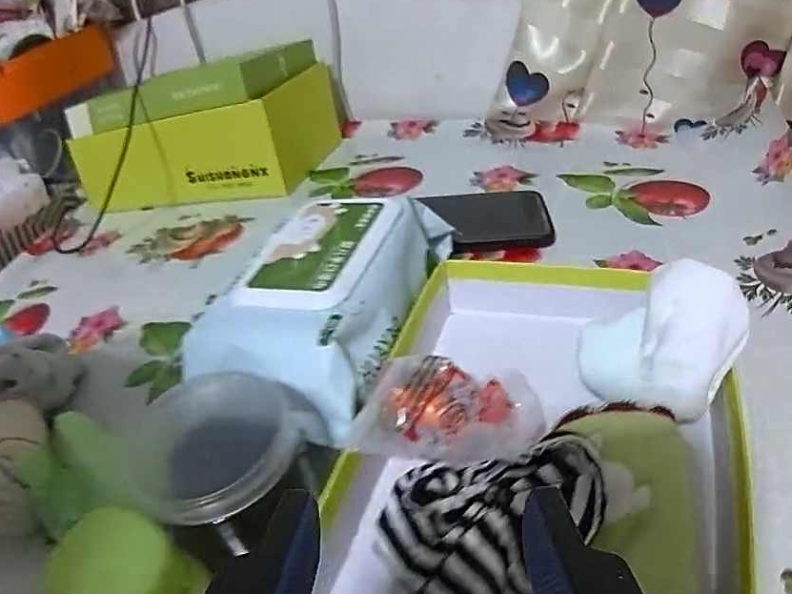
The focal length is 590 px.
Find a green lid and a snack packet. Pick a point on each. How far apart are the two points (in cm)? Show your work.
Green lid: at (113, 572), depth ≈ 16.4 cm
Snack packet: at (447, 400), depth ≈ 24.2 cm
Gap in the image plane ≈ 12.3 cm
Depth gap = 24.2 − 16.4 = 7.8 cm
Straight-line distance = √(gap in the image plane² + depth gap²) = √(12.3² + 7.8²) = 14.6 cm
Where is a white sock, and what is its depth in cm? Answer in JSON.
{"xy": [666, 334], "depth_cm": 22.9}
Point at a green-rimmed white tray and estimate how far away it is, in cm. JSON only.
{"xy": [733, 467], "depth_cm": 20.4}
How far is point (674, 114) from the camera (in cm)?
50.6
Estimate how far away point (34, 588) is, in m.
0.23
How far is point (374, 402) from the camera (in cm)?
24.3
